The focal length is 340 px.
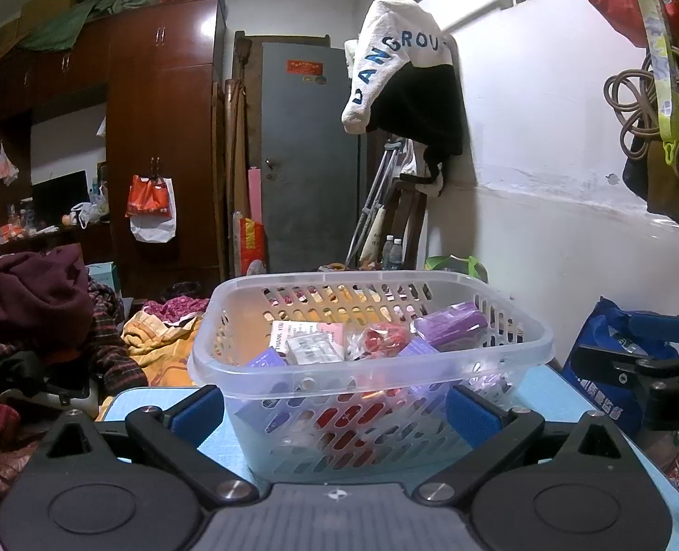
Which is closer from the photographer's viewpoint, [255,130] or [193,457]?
[193,457]

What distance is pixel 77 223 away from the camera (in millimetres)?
1984

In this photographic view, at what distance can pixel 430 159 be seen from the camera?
1.276m

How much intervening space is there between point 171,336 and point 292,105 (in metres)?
2.096

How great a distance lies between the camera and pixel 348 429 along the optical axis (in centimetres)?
23.3

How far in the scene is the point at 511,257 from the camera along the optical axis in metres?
1.039

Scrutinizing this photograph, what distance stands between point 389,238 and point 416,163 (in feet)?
1.479

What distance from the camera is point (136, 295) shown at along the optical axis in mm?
2207

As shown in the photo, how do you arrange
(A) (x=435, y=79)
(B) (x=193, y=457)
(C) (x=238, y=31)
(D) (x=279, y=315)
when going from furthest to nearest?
(C) (x=238, y=31), (A) (x=435, y=79), (D) (x=279, y=315), (B) (x=193, y=457)

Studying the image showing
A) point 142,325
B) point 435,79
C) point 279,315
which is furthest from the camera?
point 435,79

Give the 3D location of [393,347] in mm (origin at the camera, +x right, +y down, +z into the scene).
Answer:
(49, 63, 298)

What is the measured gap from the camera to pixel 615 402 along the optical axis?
463 millimetres

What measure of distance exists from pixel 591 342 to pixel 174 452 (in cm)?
77.6

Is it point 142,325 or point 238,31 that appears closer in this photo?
point 142,325

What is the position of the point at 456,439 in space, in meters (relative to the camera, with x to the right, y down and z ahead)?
(0.105, 0.143, 0.265)

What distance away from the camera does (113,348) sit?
2.534 feet

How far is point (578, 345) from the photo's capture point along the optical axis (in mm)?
633

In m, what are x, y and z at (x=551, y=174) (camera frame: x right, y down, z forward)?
(0.606, -0.307, 0.824)

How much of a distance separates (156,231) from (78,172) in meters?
1.012

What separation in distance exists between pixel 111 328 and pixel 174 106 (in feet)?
5.846

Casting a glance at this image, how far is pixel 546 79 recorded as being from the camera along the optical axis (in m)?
0.755

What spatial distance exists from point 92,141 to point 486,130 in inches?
113.84

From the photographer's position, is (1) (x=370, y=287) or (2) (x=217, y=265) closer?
(1) (x=370, y=287)
